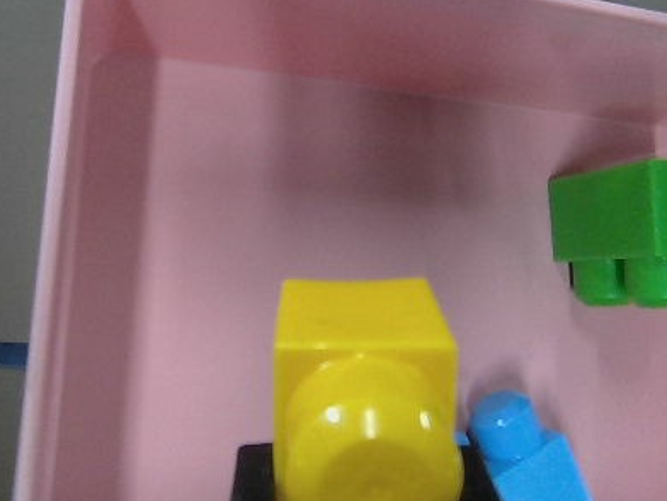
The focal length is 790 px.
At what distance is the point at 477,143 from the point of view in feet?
1.166

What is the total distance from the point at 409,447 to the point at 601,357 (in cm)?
27.4

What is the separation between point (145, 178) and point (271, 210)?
0.052 metres

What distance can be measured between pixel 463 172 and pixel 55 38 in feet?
0.593

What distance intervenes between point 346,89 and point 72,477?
0.617 ft

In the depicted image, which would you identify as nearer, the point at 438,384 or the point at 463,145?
the point at 438,384

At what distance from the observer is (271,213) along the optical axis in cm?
32.2

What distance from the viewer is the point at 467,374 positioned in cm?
35.2

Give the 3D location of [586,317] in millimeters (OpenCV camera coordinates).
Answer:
(117, 31, 373)

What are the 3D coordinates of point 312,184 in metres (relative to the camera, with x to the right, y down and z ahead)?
(-0.009, -0.027, 0.328)

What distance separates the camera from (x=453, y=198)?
350 mm

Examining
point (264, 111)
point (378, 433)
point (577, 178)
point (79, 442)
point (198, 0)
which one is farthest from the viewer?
point (577, 178)

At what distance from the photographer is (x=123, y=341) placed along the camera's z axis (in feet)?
0.988

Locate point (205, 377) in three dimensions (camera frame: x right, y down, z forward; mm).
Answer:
(-50, 50, 312)

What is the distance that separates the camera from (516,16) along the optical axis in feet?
0.873

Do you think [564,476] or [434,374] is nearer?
[434,374]

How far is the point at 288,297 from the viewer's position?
158 millimetres

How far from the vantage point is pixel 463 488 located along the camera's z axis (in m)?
0.140

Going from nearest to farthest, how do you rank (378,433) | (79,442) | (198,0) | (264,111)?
(378,433) < (198,0) < (79,442) < (264,111)

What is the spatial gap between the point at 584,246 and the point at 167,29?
0.199 metres

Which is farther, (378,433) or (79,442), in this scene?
(79,442)

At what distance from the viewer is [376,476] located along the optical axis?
127 mm

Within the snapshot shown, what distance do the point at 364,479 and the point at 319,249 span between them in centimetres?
20.4
